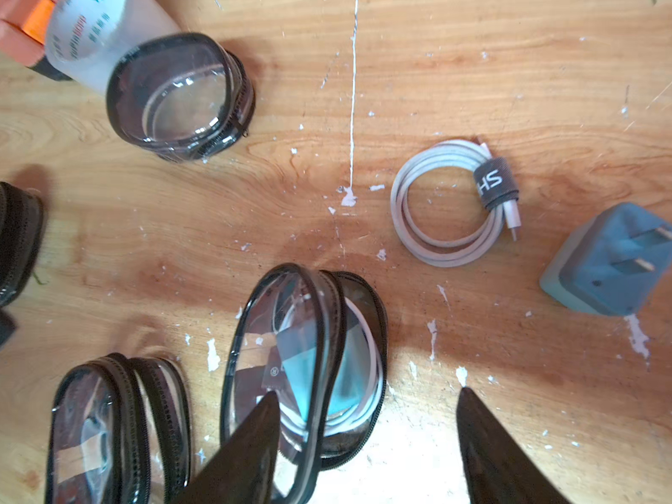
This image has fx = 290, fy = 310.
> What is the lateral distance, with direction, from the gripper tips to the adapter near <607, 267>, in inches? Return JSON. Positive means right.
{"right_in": 4}
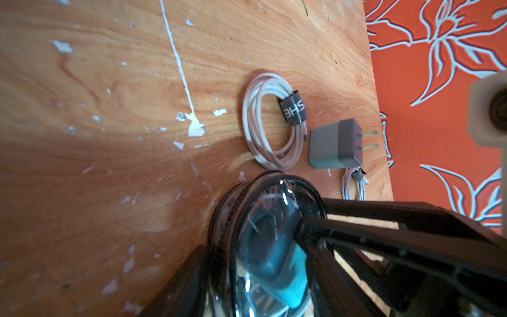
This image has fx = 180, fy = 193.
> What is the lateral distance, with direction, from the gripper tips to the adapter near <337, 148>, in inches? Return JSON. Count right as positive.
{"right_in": 3}
